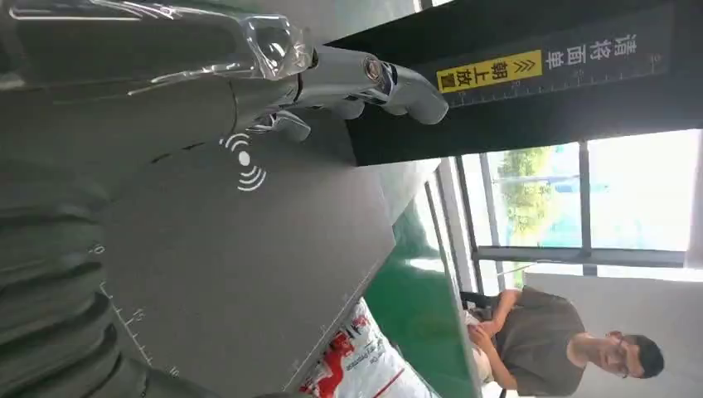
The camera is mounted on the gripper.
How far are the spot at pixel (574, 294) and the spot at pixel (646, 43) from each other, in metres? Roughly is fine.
Close to 3.43m.

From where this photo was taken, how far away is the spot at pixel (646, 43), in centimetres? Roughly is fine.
The camera is 28cm from the spot at pixel (646, 43).

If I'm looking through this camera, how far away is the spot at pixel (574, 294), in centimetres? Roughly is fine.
Roughly 311cm.

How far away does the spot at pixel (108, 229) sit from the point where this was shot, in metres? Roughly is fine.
Its depth is about 0.21m.

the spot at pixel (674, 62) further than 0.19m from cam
yes

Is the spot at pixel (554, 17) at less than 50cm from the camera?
yes

